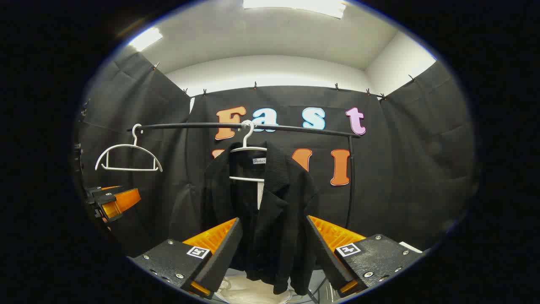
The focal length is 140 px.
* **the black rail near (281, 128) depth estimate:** 450mm
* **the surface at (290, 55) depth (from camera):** 1756mm
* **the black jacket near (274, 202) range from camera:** 287mm
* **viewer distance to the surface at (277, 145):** 1064mm
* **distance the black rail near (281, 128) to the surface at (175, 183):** 1016mm
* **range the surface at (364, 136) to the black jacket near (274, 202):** 1129mm
